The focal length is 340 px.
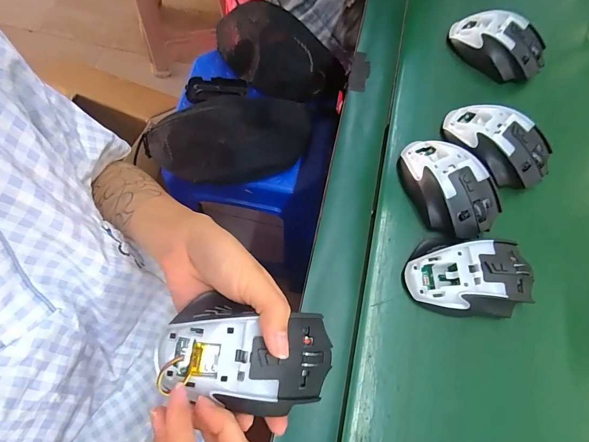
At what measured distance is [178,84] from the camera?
144.9 cm

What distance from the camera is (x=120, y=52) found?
1.524 m

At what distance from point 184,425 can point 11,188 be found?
173mm

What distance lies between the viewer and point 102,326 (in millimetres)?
292

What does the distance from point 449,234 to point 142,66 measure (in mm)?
1553

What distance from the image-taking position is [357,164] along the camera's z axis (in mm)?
366

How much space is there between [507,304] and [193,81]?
59.4cm

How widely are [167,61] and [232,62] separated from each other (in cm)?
106.9

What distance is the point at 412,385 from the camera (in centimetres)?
30.0

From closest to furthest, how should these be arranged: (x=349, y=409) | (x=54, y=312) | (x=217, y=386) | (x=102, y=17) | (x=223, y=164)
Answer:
(x=217, y=386) → (x=54, y=312) → (x=349, y=409) → (x=223, y=164) → (x=102, y=17)

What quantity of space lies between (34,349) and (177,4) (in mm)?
1832

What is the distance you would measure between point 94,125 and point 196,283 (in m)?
0.215

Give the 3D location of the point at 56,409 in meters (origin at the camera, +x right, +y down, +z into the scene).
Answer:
(-0.179, 0.141, 0.250)

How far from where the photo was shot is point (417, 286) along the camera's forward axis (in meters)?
0.318

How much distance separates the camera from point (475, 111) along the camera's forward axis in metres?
0.389

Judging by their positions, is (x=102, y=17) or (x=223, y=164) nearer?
(x=223, y=164)

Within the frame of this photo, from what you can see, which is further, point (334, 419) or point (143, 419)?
point (143, 419)

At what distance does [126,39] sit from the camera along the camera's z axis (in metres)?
1.527

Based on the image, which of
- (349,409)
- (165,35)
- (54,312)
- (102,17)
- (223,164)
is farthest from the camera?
(102,17)

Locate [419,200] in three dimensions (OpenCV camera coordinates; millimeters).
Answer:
(129, -21, 355)

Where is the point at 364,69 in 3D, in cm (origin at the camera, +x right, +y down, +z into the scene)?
(8.5, -18.6, 42.1)

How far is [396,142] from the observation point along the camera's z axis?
391 mm
